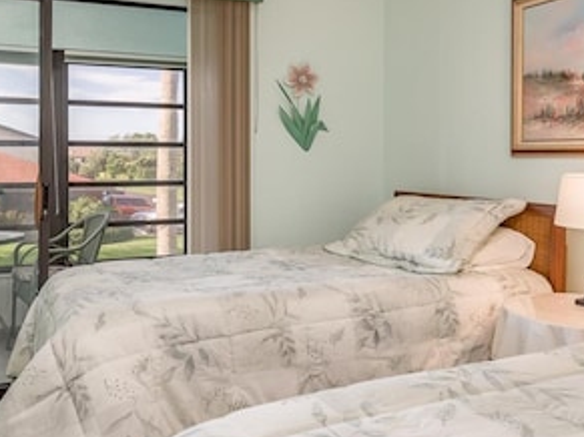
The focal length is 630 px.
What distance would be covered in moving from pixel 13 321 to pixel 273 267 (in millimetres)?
1423

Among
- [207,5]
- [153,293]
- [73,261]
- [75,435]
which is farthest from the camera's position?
[73,261]

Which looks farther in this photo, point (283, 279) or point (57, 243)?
point (57, 243)

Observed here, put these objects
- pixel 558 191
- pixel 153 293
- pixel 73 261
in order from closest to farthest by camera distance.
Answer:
pixel 153 293, pixel 558 191, pixel 73 261

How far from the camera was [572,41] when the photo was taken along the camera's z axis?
2703 millimetres

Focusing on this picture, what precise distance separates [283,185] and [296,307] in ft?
4.95

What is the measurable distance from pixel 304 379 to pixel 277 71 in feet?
6.42

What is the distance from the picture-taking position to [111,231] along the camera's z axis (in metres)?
4.76

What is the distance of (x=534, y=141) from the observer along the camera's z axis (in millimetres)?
2918

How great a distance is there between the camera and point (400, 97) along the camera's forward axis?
147 inches

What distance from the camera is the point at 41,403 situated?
184 centimetres

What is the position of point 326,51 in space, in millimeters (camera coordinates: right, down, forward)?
(192, -994, 3694)

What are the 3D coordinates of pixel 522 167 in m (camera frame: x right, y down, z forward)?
(1.04, -0.25, 3.01)

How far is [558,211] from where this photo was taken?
243cm

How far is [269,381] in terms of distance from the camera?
2.15m

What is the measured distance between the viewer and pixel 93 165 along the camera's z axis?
4679 mm

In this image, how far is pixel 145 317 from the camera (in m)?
2.01

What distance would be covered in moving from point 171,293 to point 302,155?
169cm

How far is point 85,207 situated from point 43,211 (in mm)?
1659

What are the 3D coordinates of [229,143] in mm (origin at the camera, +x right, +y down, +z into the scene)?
(-353, -421, 3458)

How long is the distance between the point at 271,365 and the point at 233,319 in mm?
197

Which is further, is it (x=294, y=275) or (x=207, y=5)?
(x=207, y=5)
